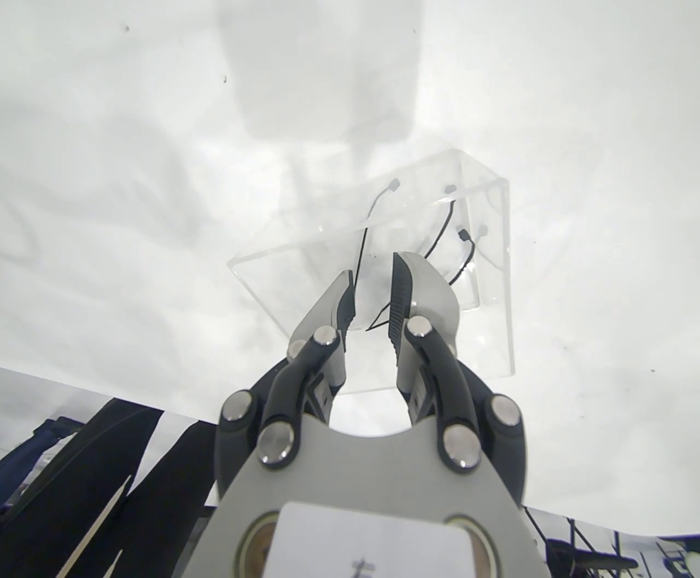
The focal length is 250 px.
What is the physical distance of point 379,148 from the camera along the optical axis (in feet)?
0.325

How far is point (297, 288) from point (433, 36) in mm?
127

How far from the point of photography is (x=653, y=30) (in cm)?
7.5

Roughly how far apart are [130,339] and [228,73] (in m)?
0.207

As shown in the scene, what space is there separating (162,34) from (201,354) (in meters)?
0.195

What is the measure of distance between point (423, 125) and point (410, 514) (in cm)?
11.4

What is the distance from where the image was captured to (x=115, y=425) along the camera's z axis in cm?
60.9

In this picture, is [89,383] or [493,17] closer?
[493,17]

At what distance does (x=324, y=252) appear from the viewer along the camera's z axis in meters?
0.129

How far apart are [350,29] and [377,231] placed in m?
0.073

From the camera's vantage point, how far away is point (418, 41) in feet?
0.264

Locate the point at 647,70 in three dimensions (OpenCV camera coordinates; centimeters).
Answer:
(9.2, -6.7, 8.1)

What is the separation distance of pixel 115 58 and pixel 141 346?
0.193 meters

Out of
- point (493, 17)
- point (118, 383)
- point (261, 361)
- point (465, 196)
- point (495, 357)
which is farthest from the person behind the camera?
point (118, 383)

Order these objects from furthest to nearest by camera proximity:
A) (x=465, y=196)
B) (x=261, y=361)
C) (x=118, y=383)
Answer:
1. (x=118, y=383)
2. (x=261, y=361)
3. (x=465, y=196)

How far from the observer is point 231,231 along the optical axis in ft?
0.413

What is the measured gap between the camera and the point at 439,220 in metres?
0.115

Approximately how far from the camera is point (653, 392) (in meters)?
0.182

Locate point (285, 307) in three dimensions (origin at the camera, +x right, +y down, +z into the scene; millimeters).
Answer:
(-55, 24, 155)

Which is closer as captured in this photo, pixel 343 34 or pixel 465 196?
pixel 343 34

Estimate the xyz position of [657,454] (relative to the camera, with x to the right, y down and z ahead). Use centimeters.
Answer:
(28.8, 18.5, 24.2)

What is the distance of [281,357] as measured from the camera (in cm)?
18.8

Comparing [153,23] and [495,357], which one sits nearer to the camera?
[153,23]
